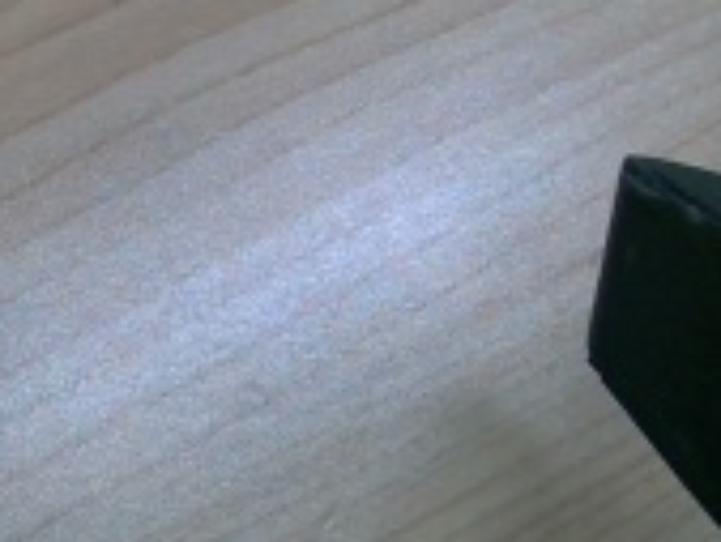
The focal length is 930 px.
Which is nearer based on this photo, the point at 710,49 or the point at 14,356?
the point at 14,356

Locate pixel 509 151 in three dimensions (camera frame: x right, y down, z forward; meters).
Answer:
(0.020, -0.017, 0.135)

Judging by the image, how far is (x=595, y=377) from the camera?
123 millimetres

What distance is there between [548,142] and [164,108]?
54mm

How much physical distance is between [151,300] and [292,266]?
0.019 m

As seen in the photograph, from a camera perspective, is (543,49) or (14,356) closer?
(14,356)

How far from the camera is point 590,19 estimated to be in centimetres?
15.0

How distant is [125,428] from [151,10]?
6.2 cm

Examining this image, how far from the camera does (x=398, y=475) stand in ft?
0.365

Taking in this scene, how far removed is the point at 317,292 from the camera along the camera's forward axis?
0.119m

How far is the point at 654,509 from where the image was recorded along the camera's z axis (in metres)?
0.118

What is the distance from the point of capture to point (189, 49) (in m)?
0.129

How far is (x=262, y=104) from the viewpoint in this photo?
128mm

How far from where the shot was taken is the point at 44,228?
112 millimetres

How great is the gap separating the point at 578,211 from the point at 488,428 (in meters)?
0.035

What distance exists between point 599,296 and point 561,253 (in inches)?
0.97

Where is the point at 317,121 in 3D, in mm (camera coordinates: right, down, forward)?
(-6, -21, 129)

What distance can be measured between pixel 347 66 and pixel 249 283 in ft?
0.125

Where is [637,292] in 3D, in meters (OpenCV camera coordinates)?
(0.026, 0.002, 0.099)

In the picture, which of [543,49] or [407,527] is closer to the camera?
[407,527]

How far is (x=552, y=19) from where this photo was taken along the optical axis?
148 mm
